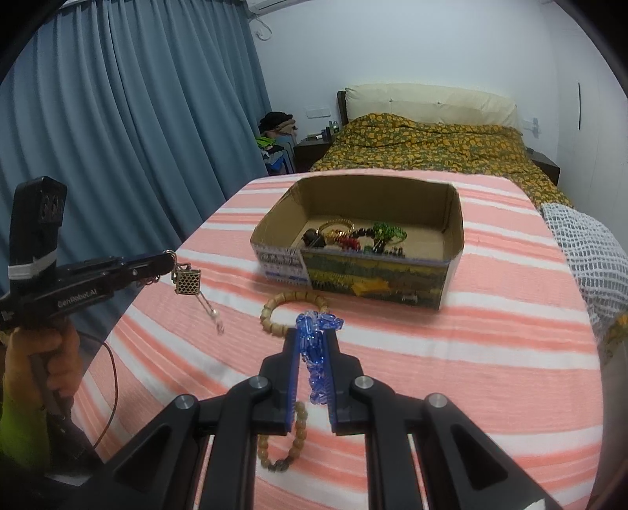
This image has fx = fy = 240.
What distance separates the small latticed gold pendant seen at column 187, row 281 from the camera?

about 20.8 centimetres

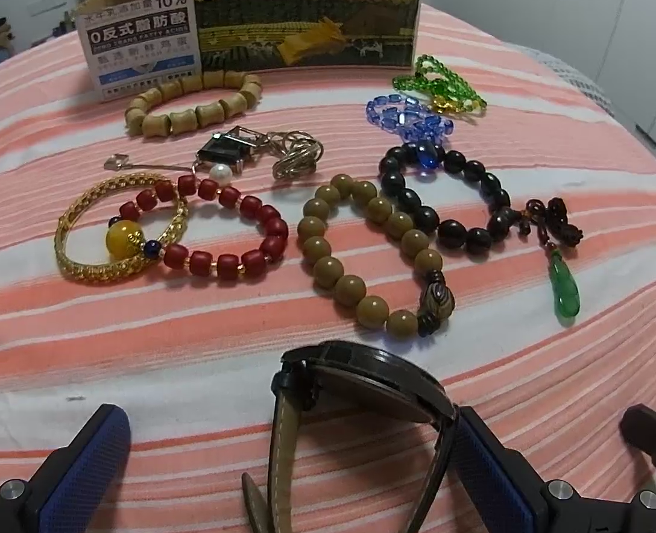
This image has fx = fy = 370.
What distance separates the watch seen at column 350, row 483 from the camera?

about 9.6 centimetres

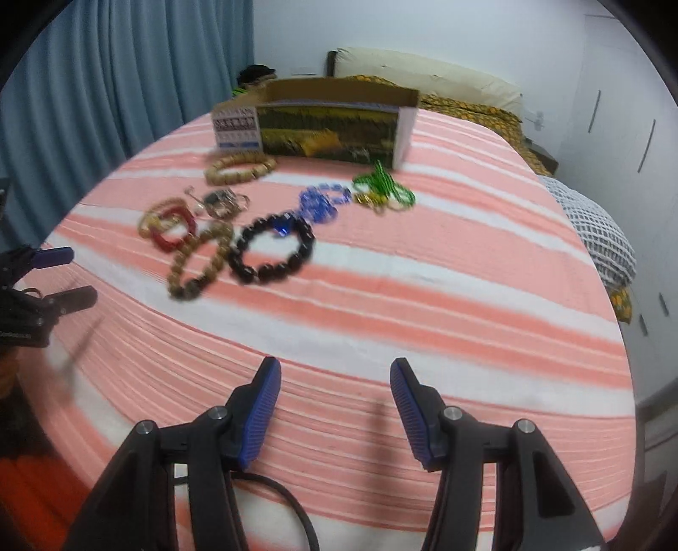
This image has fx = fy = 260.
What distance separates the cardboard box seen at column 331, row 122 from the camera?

about 26.7 centimetres

